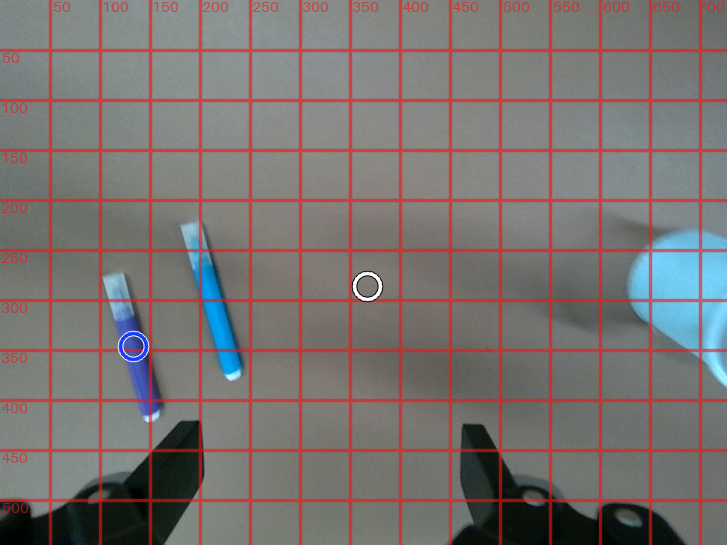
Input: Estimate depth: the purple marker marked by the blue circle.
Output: 356 mm
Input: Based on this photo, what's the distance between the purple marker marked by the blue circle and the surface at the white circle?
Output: 197 mm
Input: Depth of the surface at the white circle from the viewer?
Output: 348 mm
